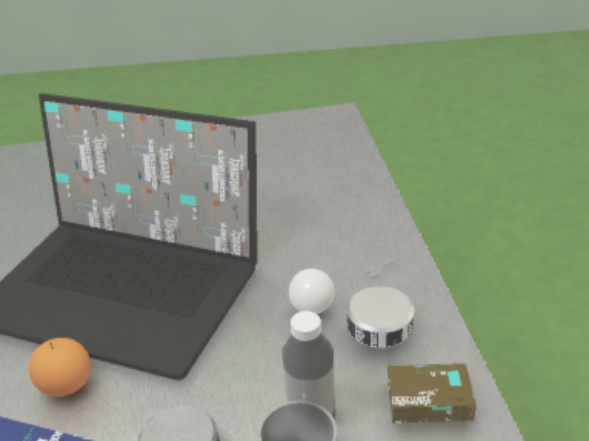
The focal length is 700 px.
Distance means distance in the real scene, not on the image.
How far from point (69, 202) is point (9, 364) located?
0.951 feet

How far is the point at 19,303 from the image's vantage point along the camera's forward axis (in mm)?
954

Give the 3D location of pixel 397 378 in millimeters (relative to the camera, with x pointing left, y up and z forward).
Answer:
(-118, -181, 783)

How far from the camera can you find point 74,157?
103.8 cm

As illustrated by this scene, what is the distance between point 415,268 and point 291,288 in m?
0.197

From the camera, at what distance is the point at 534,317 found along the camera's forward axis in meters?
2.030

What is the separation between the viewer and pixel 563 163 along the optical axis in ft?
8.869

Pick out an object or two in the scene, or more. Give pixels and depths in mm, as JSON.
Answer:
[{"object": "ball", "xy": [311, 291], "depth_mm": 880}]

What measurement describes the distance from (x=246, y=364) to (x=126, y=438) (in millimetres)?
166

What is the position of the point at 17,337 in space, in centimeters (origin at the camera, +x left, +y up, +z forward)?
(36.3, -15.4, 91.0)

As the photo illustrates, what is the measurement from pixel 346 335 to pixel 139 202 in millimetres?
371

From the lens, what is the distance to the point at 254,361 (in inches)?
33.65

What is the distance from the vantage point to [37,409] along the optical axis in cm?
81.4

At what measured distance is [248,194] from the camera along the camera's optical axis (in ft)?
3.126

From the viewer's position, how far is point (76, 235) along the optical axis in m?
1.073
